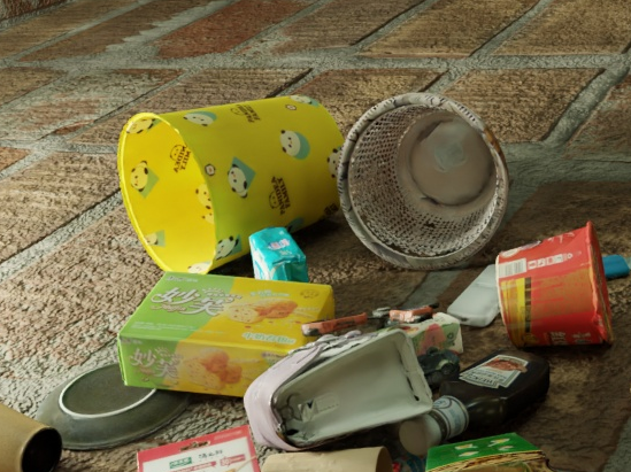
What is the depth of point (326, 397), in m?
0.954
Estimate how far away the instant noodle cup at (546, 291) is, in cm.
116.2
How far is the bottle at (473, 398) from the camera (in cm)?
103.6
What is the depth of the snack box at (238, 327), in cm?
119.7
